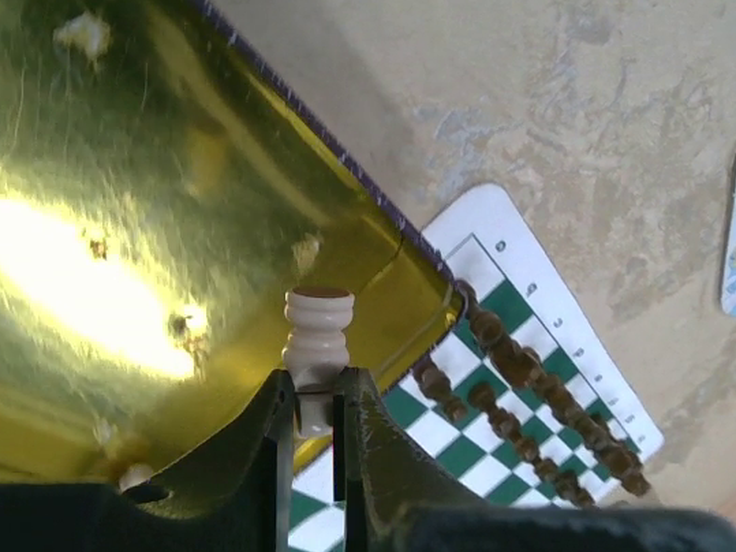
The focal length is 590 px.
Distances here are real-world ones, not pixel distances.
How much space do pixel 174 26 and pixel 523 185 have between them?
15.7 centimetres

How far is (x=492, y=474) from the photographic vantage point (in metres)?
0.373

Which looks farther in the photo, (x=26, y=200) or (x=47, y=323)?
(x=47, y=323)

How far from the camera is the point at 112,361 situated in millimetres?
210

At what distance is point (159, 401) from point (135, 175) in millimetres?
94

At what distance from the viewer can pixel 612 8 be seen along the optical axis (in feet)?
0.750

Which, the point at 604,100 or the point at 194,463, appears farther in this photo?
the point at 604,100

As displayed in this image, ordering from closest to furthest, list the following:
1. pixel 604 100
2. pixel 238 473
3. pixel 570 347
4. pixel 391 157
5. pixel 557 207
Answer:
1. pixel 238 473
2. pixel 391 157
3. pixel 604 100
4. pixel 557 207
5. pixel 570 347

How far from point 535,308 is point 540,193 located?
0.067 m

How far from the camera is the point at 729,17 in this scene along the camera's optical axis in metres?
0.257

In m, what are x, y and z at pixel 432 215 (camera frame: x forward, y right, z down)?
(0.244, 0.026, -0.025)

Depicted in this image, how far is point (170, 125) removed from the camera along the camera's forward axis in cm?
17.6

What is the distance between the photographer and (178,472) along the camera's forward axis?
0.263 ft

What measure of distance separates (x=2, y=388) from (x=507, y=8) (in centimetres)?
22.1

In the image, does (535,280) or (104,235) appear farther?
(535,280)

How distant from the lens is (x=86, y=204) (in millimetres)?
178

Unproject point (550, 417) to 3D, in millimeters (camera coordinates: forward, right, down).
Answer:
(367, 114, 88)

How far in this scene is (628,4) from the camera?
23.1 cm

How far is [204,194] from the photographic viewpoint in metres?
0.192

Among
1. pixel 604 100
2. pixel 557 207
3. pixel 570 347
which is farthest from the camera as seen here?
pixel 570 347

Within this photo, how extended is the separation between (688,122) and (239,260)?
0.221 metres

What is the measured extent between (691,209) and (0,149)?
318 millimetres

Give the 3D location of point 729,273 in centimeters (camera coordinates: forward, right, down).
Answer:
(36.3, 22.3, -0.1)
